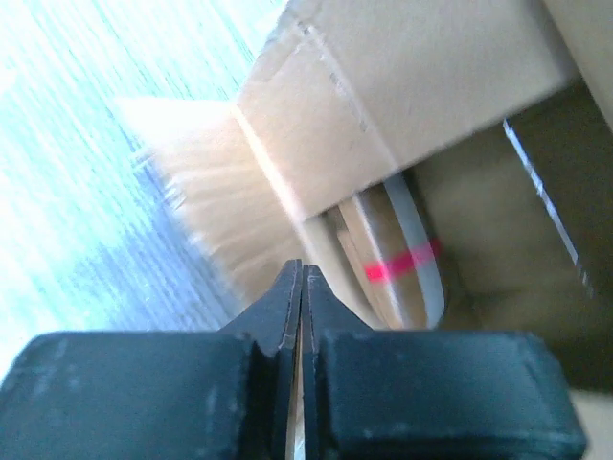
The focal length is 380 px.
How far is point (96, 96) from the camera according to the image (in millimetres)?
185

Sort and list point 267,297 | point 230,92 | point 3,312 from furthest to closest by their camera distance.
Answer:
point 230,92 > point 3,312 > point 267,297

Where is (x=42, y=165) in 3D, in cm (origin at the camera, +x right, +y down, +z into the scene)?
(-11.9, -2.9, 16.7)

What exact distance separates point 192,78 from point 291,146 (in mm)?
80

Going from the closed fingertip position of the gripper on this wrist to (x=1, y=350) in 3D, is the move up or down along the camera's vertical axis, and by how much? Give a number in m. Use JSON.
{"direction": "down", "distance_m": 0.029}

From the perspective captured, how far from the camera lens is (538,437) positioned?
0.029 m

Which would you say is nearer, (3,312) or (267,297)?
(267,297)

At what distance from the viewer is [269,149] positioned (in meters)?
0.191

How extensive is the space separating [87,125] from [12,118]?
0.029 meters

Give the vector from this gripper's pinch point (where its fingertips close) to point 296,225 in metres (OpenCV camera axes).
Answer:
(-0.003, -0.020, 0.048)

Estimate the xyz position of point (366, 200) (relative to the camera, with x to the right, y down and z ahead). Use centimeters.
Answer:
(2.8, -1.4, 18.0)

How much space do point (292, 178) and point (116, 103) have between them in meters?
0.097

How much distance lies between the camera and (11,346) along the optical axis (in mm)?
147

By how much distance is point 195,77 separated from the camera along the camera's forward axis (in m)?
0.213

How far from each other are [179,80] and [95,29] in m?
0.047

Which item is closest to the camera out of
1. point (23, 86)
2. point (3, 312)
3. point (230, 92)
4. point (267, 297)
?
point (267, 297)

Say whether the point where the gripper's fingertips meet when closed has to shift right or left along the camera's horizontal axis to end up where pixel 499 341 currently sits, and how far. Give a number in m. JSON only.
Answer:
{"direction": "right", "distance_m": 0.020}

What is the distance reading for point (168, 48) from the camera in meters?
0.209

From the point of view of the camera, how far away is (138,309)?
170 mm

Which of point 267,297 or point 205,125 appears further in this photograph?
point 205,125

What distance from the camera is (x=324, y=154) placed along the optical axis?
6.58 inches

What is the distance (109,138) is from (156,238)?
54 mm

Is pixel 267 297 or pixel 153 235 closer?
pixel 267 297

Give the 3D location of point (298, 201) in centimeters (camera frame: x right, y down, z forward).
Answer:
(-0.5, -1.4, 19.5)

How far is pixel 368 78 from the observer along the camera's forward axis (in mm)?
135

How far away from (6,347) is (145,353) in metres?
0.158

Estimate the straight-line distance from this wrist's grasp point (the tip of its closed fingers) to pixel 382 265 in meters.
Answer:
0.052
